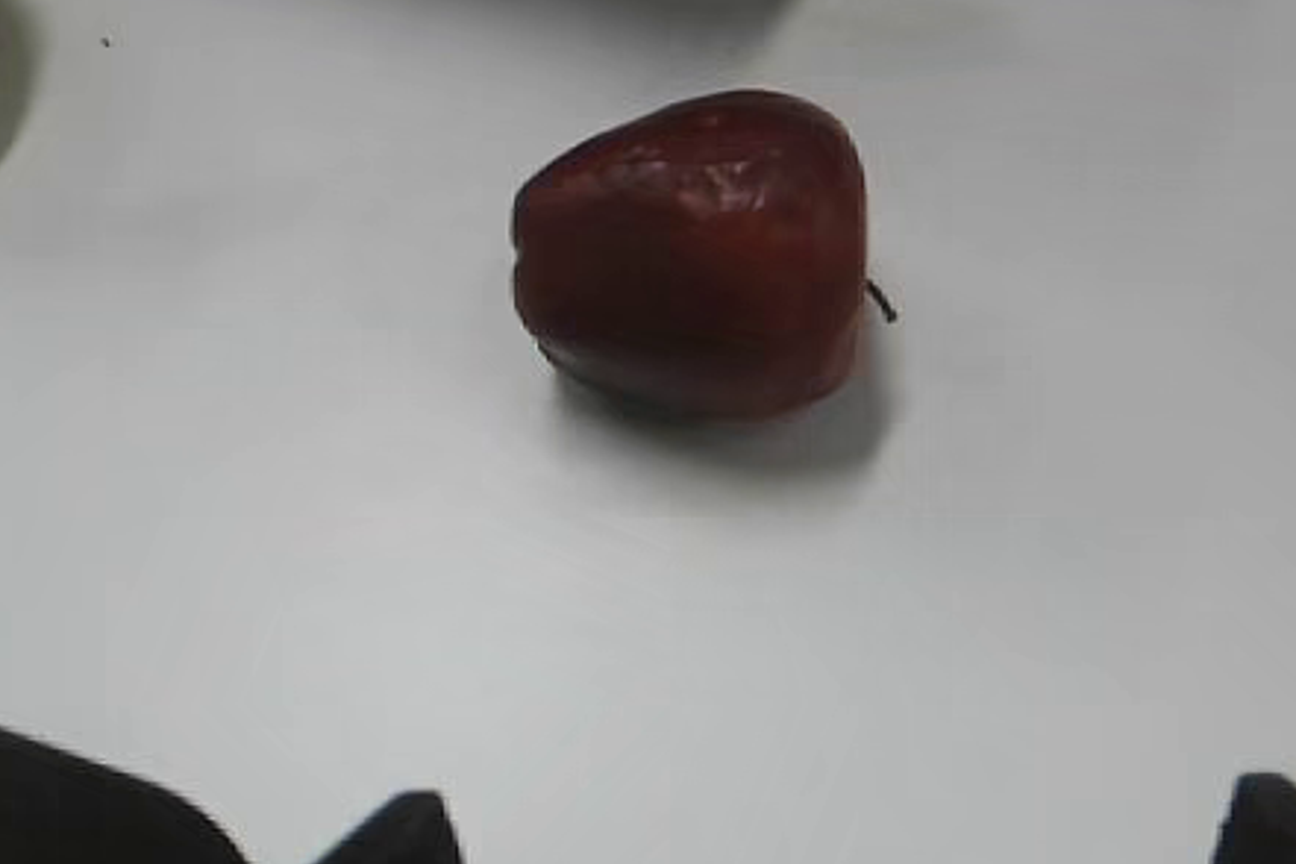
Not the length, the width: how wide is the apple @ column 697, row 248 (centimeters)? Approximately 7 cm.
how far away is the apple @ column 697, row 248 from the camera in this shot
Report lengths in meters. Around 0.28 m.
